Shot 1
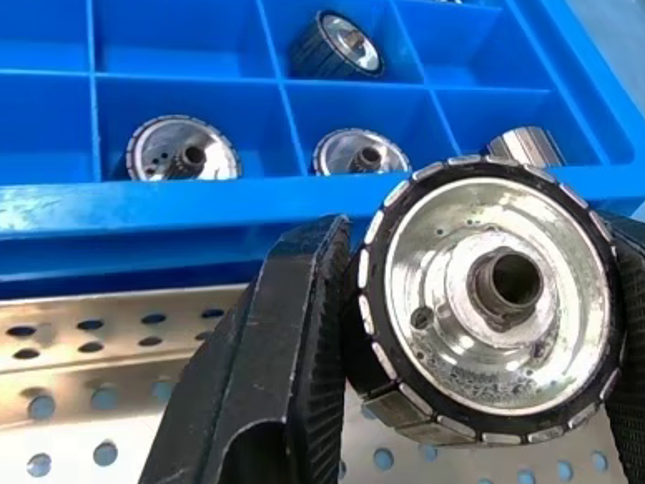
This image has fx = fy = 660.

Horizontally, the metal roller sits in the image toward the right.
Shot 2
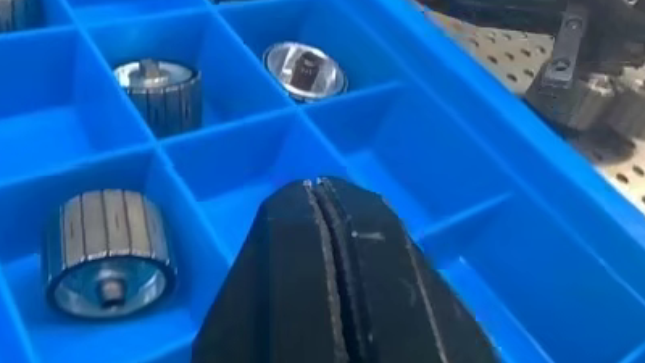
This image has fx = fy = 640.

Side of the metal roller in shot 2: left.
